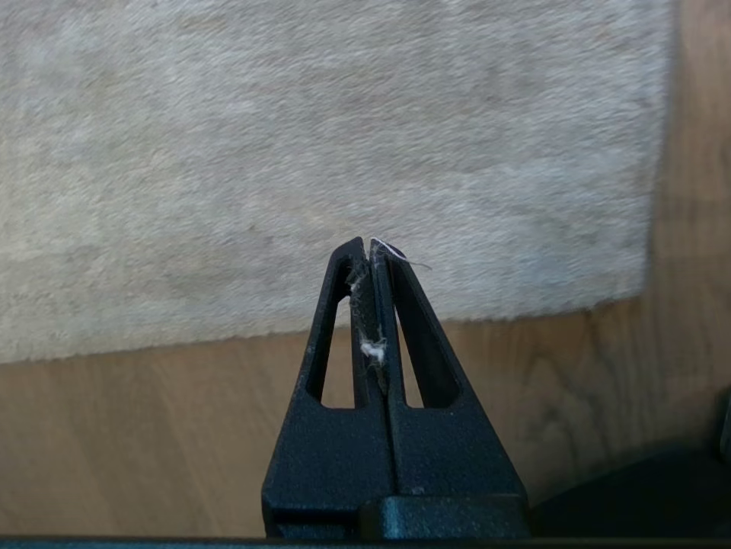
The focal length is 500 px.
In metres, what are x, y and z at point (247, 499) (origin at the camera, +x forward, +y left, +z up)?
(0.585, 0.143, -0.272)

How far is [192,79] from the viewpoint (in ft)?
1.325

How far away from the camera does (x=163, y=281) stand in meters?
0.475

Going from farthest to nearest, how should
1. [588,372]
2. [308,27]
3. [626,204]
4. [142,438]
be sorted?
[142,438] > [588,372] > [626,204] > [308,27]

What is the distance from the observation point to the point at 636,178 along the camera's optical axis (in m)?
0.413

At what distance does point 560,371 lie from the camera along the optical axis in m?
0.499

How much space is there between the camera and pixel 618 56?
0.384 metres

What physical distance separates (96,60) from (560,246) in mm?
420

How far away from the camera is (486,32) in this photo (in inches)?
15.05

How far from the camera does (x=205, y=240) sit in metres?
0.456

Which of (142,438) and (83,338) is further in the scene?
(142,438)

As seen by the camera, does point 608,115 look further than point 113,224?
No

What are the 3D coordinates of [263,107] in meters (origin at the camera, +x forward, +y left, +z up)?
(0.409, 0.086, 0.139)

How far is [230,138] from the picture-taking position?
420mm

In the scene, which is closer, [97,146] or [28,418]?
[97,146]

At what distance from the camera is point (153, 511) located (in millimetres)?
606

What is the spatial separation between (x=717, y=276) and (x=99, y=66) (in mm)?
561

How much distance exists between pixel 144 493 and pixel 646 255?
2.010 feet

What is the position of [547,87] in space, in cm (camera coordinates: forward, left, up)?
(39.5, -13.9, 14.3)

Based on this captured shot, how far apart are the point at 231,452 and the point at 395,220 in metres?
0.334

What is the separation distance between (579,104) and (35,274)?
52.7 centimetres

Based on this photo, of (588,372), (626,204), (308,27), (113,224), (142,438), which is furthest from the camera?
(142,438)

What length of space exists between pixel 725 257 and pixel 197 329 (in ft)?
1.589
